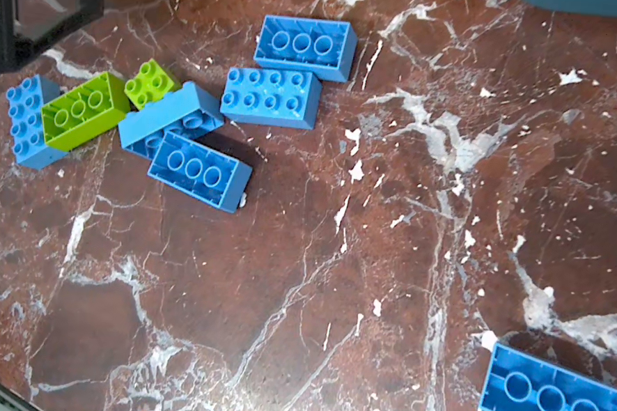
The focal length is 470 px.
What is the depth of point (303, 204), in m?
0.32
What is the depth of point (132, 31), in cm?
39.0
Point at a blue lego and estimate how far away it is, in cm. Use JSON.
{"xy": [535, 396], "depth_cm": 24.2}
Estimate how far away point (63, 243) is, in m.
0.36
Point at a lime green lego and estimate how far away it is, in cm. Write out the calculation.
Position in the image: (90, 109)
Edges: (45, 134), (124, 91)
Size in pixels = sqrt((124 - 45)**2 + (134 - 91)**2) = 90 px
Actual size ~ 7.3 cm
Distance from the camera = focal length * actual size / size in pixels = 470 * 7.3 / 90 = 38.1 cm
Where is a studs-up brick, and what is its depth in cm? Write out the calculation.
Position in the image: (29, 94)
Edges: (30, 77), (42, 167)
Size in pixels = sqrt((42 - 30)**2 + (167 - 77)**2) = 91 px
Actual size ~ 6.9 cm
Distance from the camera = focal length * actual size / size in pixels = 470 * 6.9 / 91 = 35.6 cm
